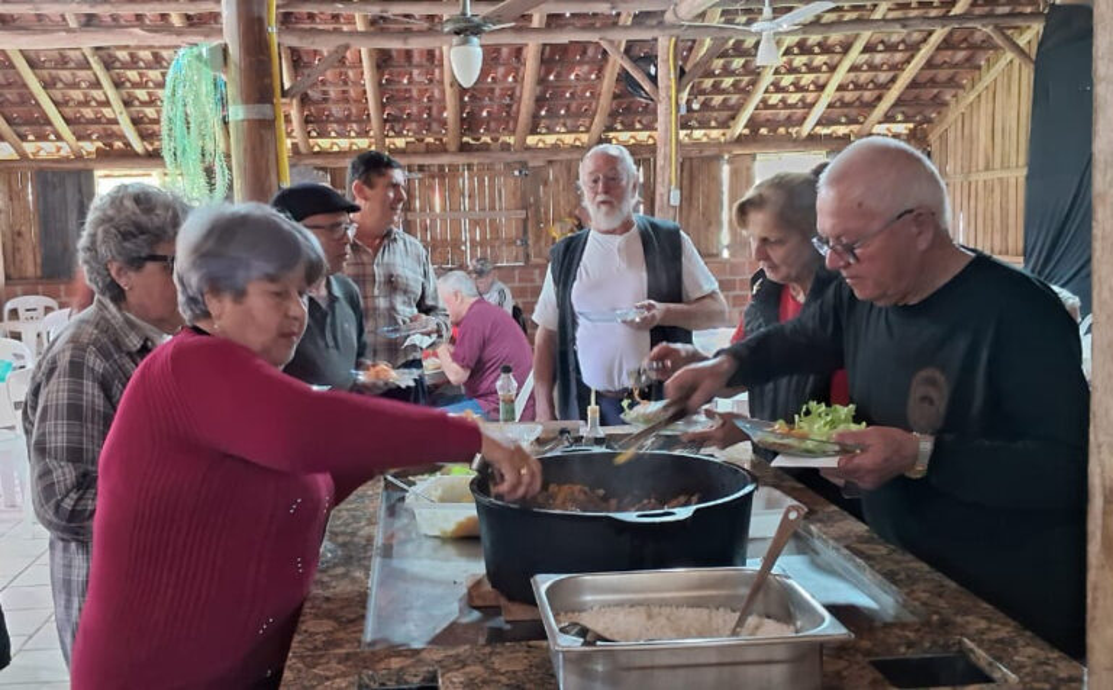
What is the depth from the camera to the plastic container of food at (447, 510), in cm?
200.4
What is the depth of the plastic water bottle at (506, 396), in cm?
361.5
